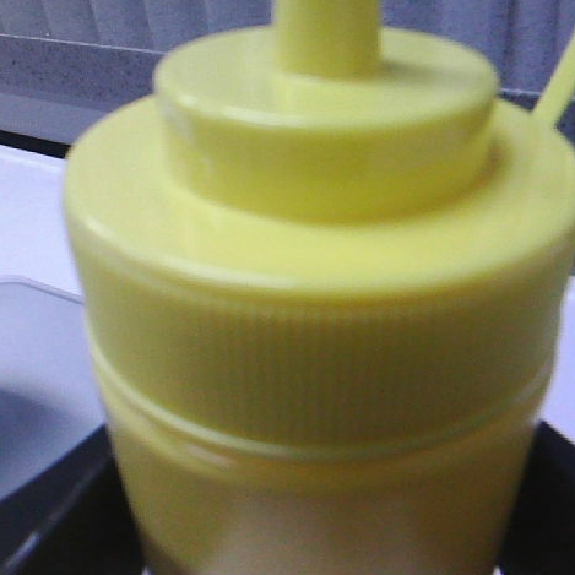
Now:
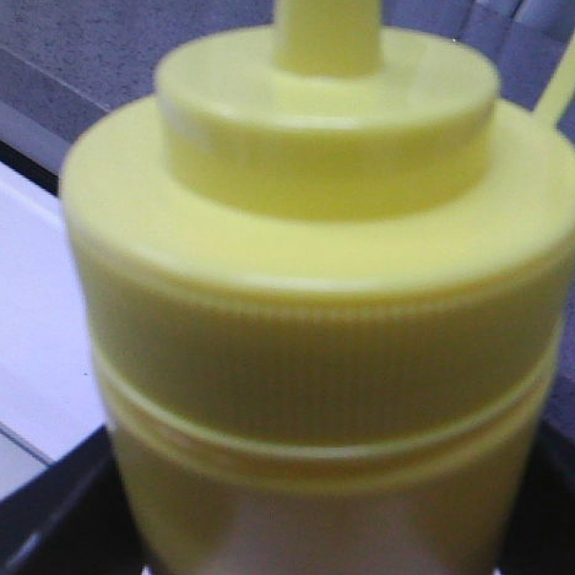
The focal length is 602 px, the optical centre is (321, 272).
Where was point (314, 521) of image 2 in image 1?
moved
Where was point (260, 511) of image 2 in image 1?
moved
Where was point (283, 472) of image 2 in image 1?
moved
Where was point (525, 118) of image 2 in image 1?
moved
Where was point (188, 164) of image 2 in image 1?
moved
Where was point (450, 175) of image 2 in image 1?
moved
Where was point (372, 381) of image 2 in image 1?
moved
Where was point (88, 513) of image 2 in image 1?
on the gripper
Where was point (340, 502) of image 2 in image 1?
moved
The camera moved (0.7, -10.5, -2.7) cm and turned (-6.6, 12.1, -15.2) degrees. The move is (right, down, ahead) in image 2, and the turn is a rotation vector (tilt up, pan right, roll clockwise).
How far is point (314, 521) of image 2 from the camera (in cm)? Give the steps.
Same point in image 1: it moved, so can't triangulate
Estimated depth ≈ 6.6 cm
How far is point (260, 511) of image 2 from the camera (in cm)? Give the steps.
Same point in image 1: it moved, so can't triangulate
Estimated depth ≈ 6.6 cm
